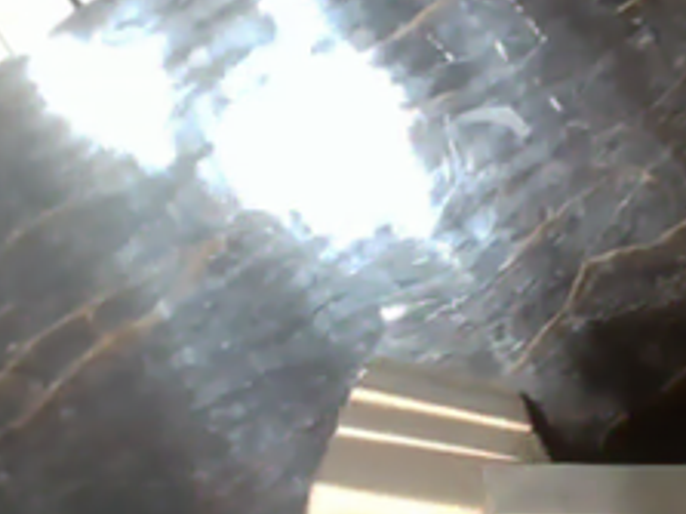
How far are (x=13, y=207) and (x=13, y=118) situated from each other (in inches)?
1.16

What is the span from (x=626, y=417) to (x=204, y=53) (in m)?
0.184

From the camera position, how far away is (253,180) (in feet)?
1.520

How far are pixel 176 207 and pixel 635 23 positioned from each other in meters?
0.163

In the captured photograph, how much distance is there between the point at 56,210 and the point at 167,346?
5.8 centimetres

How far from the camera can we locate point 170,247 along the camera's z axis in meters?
0.465

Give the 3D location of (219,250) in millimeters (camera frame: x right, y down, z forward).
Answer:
(-41, -2, 464)

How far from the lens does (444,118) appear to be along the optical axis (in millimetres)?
459

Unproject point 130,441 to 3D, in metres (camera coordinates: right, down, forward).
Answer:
(-0.071, 0.062, 0.467)

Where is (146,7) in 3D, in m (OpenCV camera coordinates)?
(-0.065, -0.082, 0.465)

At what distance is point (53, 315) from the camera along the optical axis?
468 millimetres

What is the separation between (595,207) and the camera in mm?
455

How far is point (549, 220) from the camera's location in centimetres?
45.6

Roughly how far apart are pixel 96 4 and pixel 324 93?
0.265 ft

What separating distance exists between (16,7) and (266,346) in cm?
14.1

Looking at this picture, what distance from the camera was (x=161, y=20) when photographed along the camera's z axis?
46.5cm

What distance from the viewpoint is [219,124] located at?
1.522ft

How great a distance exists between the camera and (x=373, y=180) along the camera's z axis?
18.13 inches
